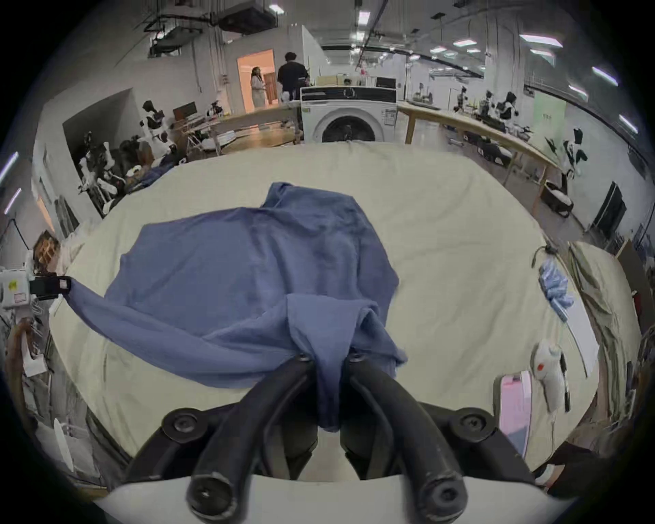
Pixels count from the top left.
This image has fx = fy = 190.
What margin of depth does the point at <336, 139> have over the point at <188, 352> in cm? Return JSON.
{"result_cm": 94.4}
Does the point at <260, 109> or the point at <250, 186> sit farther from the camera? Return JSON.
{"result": "point at <260, 109>"}
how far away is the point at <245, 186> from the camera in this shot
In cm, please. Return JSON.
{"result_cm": 51.3}
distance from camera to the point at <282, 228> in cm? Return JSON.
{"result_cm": 34.0}
